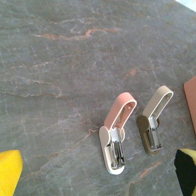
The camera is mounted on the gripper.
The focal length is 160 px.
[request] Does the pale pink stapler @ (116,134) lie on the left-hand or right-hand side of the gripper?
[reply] Right.
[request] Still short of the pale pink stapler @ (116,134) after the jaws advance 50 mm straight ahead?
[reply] Yes.
